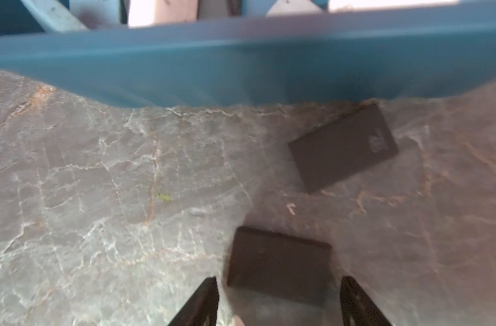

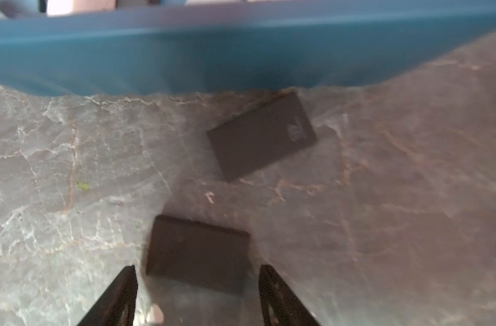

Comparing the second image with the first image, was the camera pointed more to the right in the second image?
yes
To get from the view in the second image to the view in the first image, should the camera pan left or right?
left
